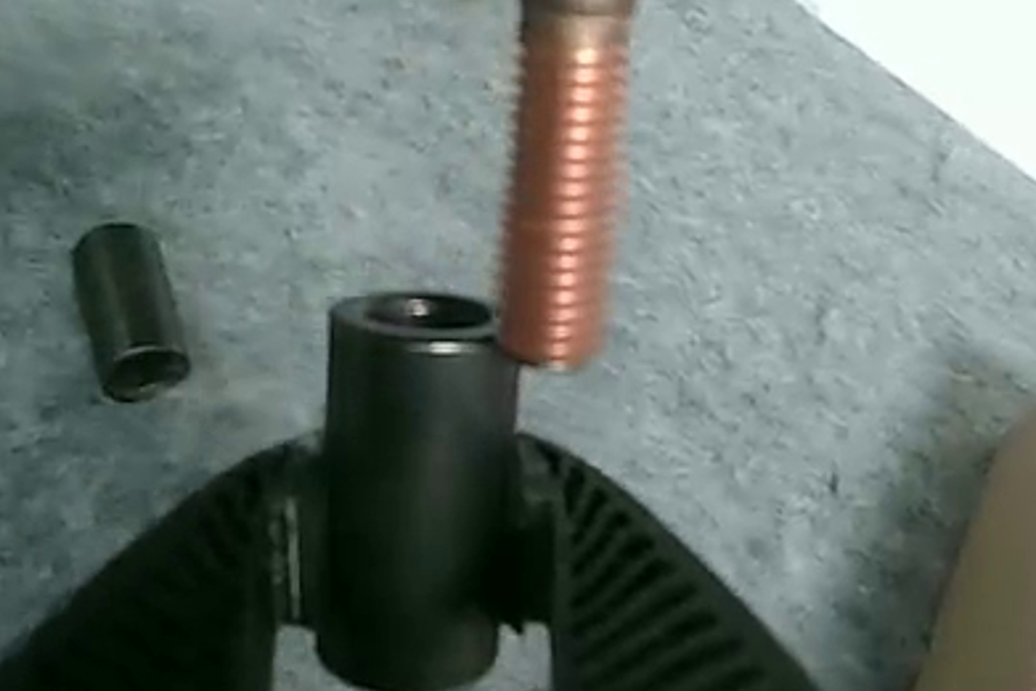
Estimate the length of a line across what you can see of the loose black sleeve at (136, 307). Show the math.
Actual size ≈ 1.7 cm
Endpoints: (84, 322), (173, 298)
Apparent size = √((173 - 84)² + (322 - 298)²) = 92 px
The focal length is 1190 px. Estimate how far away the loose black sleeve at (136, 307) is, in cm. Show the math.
Distance from the camera = focal length × actual size / apparent size = 1190 × 1.7 / 92 = 22.0 cm
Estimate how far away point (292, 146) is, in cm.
30.2
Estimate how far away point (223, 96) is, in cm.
30.5
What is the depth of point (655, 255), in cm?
32.8
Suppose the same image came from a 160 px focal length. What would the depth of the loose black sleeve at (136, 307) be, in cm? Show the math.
Distance from the camera = focal length × actual size / apparent size = 160 × 1.7 / 92 = 3.0 cm
